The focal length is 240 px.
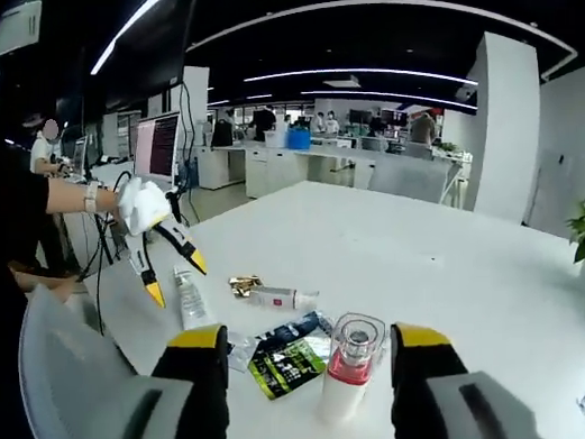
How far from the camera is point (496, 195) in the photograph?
1842 mm

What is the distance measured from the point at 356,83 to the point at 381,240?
5.133 meters

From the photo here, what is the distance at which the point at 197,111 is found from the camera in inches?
158.61

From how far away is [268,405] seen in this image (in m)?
0.225

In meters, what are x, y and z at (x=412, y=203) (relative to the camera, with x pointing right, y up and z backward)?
(0.542, 0.073, -0.973)

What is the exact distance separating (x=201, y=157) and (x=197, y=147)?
212mm

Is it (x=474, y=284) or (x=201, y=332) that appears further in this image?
(x=474, y=284)

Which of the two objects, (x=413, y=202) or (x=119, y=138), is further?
(x=119, y=138)

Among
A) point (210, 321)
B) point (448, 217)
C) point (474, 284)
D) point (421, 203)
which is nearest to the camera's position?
point (210, 321)

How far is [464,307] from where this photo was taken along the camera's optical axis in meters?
0.359

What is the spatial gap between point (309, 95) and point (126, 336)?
5.815 metres

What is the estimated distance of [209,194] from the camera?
3.595 metres

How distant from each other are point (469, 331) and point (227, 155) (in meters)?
4.000

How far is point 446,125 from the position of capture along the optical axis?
389.9 centimetres

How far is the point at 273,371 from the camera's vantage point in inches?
10.81

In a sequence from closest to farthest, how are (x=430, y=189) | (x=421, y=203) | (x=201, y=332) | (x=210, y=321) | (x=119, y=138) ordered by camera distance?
1. (x=201, y=332)
2. (x=210, y=321)
3. (x=421, y=203)
4. (x=430, y=189)
5. (x=119, y=138)

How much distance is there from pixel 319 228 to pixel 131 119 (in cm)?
539.9

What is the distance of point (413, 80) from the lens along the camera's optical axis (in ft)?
13.263

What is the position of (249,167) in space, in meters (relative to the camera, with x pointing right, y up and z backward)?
(-0.598, 0.716, -3.207)

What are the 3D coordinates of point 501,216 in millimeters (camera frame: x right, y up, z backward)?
(2312, 46, -1872)

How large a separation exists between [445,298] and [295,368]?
332 mm

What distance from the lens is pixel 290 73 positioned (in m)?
4.410

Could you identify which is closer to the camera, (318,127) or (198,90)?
(198,90)
